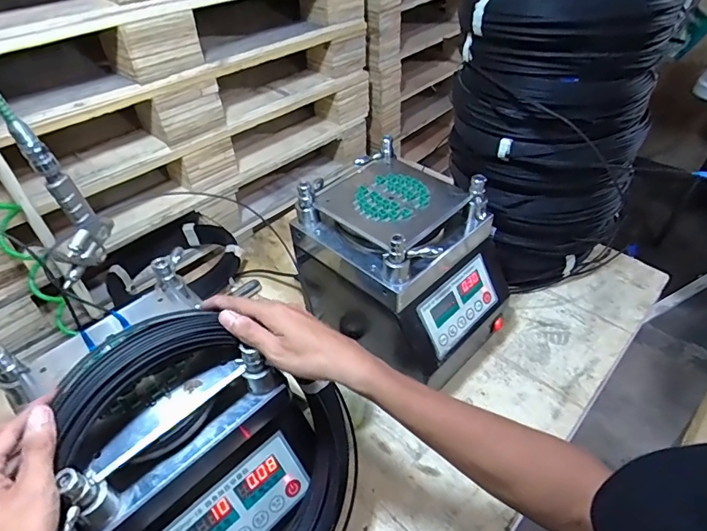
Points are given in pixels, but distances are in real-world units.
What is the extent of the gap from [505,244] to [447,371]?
10.45 inches

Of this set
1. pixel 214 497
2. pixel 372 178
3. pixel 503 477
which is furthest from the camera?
pixel 372 178

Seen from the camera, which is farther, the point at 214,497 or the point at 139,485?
the point at 214,497

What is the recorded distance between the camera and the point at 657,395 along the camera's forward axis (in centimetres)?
157.2

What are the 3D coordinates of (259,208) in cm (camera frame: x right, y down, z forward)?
(-24.7, -14.9, 119.4)

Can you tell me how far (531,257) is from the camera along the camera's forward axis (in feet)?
2.74

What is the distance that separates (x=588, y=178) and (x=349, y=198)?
366 millimetres

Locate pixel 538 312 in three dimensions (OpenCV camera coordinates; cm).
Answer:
(35.2, 9.1, 83.5)

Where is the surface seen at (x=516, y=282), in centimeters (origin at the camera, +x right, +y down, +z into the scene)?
(32.3, 3.4, 87.3)

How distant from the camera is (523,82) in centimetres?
62.8

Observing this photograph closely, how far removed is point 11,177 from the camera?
683 millimetres

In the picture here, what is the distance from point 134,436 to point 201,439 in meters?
0.06

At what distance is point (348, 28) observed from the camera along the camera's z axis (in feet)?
3.62

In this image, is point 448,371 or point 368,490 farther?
point 448,371

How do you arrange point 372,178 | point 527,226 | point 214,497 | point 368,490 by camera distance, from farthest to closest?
1. point 527,226
2. point 372,178
3. point 368,490
4. point 214,497

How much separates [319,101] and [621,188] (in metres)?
0.78

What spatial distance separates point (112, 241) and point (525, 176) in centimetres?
79.1

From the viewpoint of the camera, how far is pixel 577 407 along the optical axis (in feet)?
2.26

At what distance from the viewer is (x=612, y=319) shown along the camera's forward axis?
2.700 ft

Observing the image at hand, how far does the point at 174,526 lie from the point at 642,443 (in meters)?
1.61

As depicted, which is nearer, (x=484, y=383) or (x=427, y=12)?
(x=484, y=383)

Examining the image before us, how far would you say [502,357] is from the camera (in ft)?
2.52

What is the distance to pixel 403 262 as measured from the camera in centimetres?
56.0
